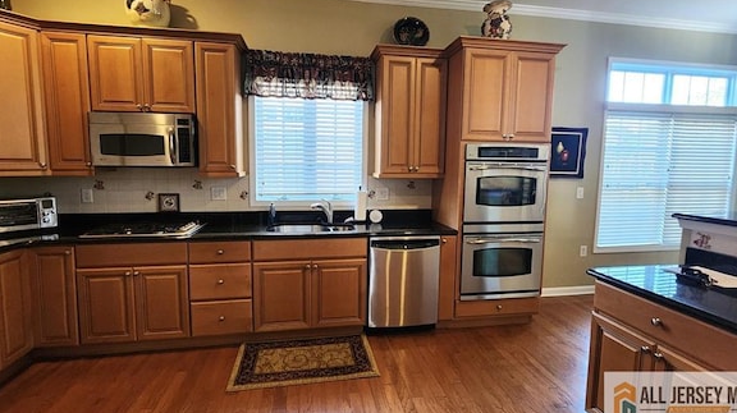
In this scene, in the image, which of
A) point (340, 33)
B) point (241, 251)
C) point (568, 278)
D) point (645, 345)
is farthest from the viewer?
point (568, 278)

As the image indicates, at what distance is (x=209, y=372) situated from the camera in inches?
96.7

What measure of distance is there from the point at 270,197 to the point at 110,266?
1.31m

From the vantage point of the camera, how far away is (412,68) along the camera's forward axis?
308 centimetres

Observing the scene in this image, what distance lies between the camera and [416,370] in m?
2.55

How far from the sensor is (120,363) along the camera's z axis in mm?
2527

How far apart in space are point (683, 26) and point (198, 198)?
5.20 metres

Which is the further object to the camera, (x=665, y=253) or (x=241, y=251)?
(x=665, y=253)

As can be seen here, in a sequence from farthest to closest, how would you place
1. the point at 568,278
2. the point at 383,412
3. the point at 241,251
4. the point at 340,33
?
the point at 568,278, the point at 340,33, the point at 241,251, the point at 383,412

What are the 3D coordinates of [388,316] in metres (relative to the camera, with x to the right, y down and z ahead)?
(0.16, 0.89, 2.97)

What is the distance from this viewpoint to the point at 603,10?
3624 mm

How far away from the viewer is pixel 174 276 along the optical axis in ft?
8.56

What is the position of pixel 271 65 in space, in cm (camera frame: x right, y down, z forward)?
(-83, -120, 303)

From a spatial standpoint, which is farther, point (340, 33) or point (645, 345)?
point (340, 33)

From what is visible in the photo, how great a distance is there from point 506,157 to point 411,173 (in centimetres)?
79

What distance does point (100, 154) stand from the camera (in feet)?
8.60

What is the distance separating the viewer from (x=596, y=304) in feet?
6.05

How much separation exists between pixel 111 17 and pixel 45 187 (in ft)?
4.91

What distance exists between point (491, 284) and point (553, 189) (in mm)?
1403

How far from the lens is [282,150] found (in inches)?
129

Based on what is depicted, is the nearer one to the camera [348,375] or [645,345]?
[645,345]

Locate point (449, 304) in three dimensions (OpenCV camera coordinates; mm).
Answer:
(683, 832, 3113)

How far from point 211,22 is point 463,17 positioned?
2289 mm
